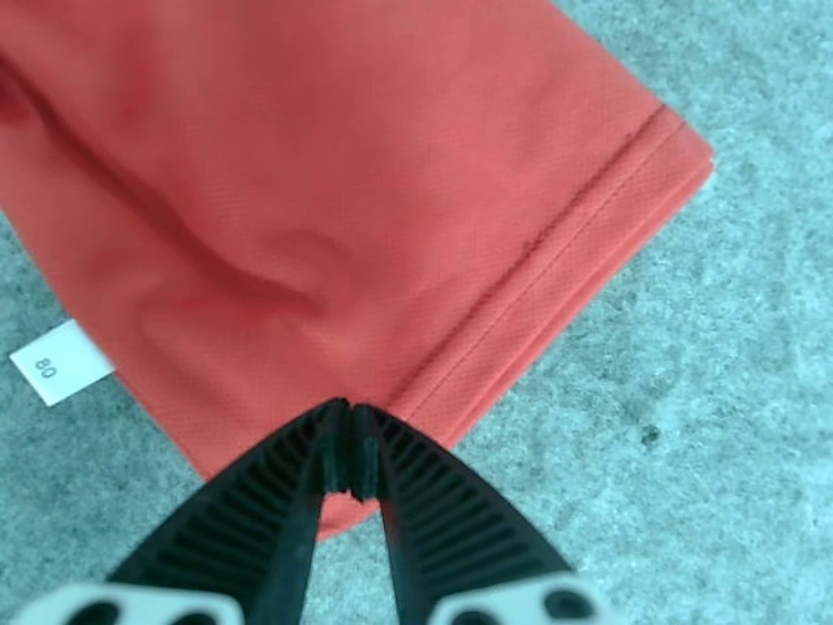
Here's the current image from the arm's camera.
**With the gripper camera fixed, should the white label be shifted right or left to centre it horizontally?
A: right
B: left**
A

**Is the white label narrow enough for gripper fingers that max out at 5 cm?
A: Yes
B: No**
A

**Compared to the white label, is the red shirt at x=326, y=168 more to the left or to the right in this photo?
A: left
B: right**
B

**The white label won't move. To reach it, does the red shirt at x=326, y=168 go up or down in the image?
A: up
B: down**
B

